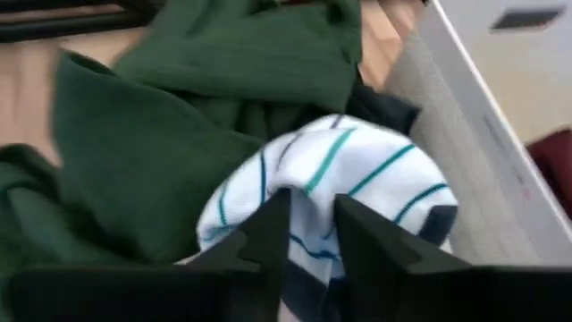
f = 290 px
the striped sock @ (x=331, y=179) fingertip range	0.015 meters.
